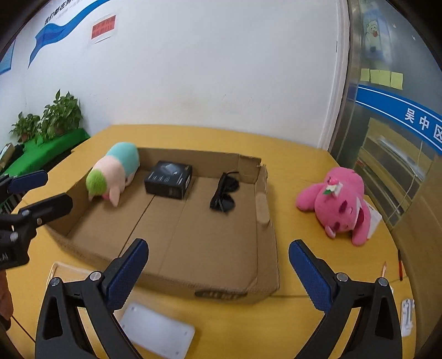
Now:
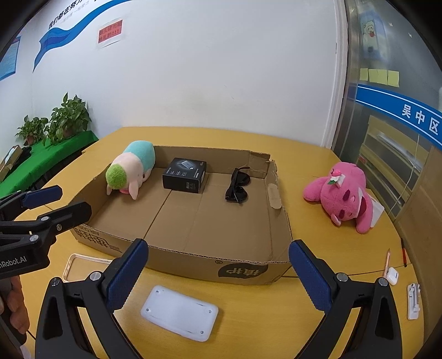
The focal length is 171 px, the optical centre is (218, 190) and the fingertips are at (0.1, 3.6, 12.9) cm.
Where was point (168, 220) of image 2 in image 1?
[148, 230]
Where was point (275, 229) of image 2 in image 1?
[262, 245]
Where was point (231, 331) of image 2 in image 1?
[208, 352]
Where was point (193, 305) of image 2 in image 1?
[169, 324]
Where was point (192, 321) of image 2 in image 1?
[168, 341]
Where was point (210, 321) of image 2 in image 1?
[185, 342]
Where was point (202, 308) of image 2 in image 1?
[177, 329]
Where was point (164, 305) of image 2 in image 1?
[140, 323]
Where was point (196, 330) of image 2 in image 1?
[172, 350]
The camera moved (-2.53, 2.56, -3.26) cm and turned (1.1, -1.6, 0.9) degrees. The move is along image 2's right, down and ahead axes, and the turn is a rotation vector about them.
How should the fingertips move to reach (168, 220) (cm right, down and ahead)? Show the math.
In image 1: (148, 230)
Lens distortion: too large to triangulate
Depth by eye ≈ 36.7 cm
Right of the camera ≈ -11.2 cm
Down from the camera ≈ 6.7 cm
Offset = (right, down, depth) − fingertips = (-11.2, 6.7, 36.7) − (0.1, 3.6, 12.9) = (-11.3, 3.1, 23.8) cm
Would the fingertips close on that exact spot? no
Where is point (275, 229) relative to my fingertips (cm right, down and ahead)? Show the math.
In image 1: (262, 245)
Lens distortion: small
Corrected for the turn = (262, 245) rotated by (-1.1, 1.6, -0.9) degrees = (268, 248)
Shift in y = 248 − 229 = 19 px
Pixels from centre = 248 − 190 = 58 px
Depth = (focal length × move down − pixels from centre × move ahead) / shift = (171 × 2.56 − 58 × (-3.26)) / 19 = (437.76 − (-189.08)) / 19 = 626.84 / 19 = 33.0 cm
Right of the camera ≈ 11.7 cm
Down from the camera ≈ 8.0 cm
Offset = (right, down, depth) − fingertips = (11.7, 8.0, 33.0) − (0.1, 3.6, 12.9) = (11.6, 4.4, 20.1) cm
Would the fingertips close on that exact spot? no
